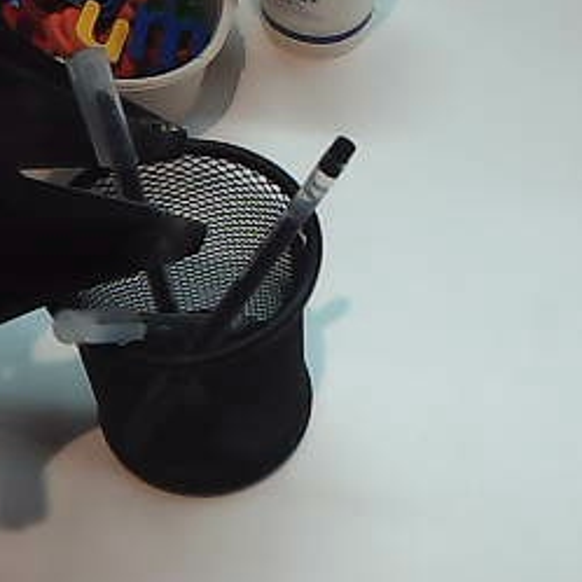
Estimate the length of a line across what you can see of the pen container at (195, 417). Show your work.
Actual size: about 13.0 cm
Edges: (186, 494), (212, 144)
Size in the image = sqrt((212 - 186)^2 + (494 - 144)^2) = 351 px
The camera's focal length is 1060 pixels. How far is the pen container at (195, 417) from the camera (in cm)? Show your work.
Depth = focal length * actual size / size in the image = 1060 * 13.0 / 351 = 39.3 cm
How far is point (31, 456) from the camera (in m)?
0.409
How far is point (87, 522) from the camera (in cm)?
39.7
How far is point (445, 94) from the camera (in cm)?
49.6
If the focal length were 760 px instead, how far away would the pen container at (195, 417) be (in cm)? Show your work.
Depth = focal length * actual size / size in the image = 760 * 13.0 / 351 = 28.1 cm
